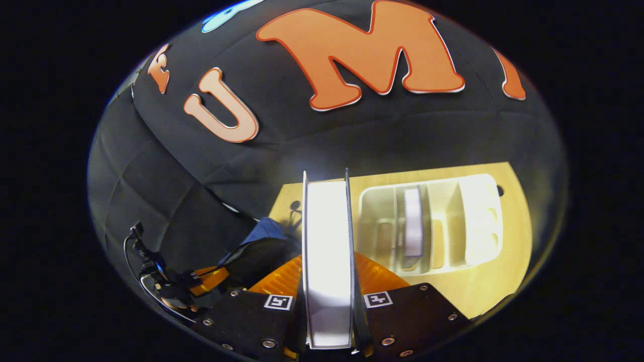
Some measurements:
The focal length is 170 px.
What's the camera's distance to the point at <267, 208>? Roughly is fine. The camera is 86 centimeters from the point at <267, 208>.
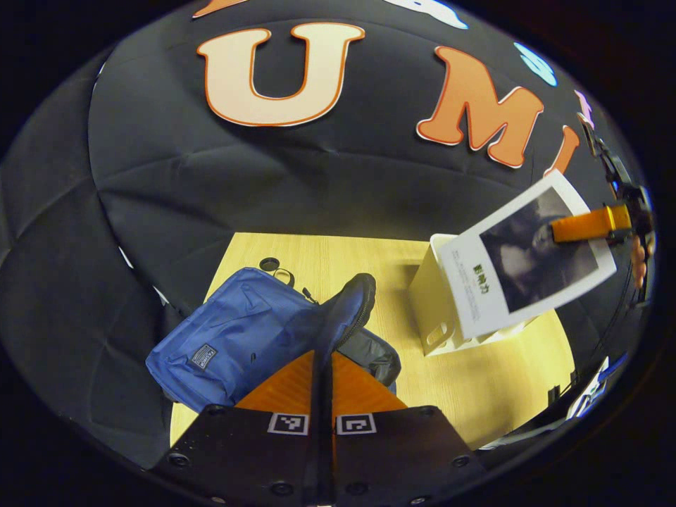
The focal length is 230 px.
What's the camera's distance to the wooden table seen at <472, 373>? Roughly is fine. The camera is 40 centimeters from the wooden table seen at <472, 373>.
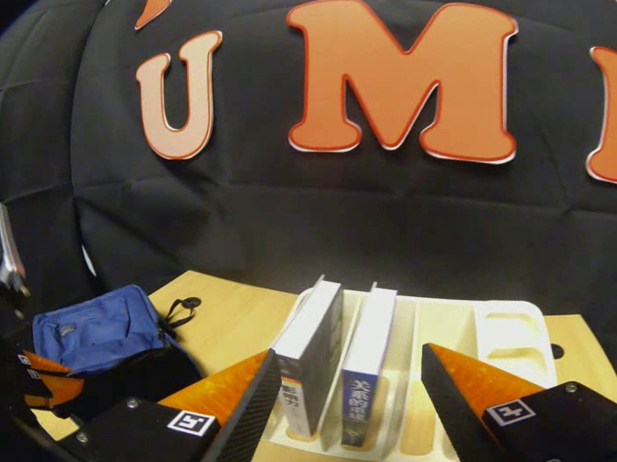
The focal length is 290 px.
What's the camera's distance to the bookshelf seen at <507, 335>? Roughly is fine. The camera is 27 centimeters from the bookshelf seen at <507, 335>.
